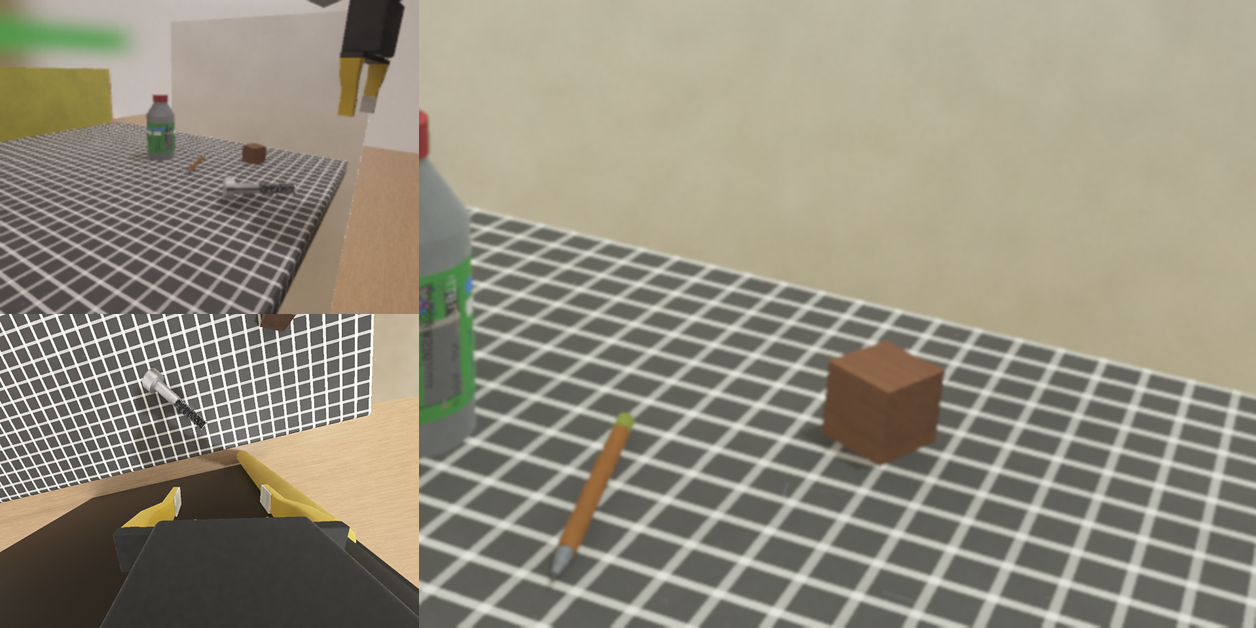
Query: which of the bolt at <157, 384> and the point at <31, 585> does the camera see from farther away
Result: point at <31, 585>
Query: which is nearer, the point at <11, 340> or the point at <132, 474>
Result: point at <11, 340>
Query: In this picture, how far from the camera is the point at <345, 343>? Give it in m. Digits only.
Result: 0.217
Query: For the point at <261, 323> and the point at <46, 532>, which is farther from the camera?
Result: point at <46, 532>
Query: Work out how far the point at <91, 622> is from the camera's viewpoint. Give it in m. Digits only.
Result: 0.312
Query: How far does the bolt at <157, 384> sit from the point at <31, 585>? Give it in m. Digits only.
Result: 0.684
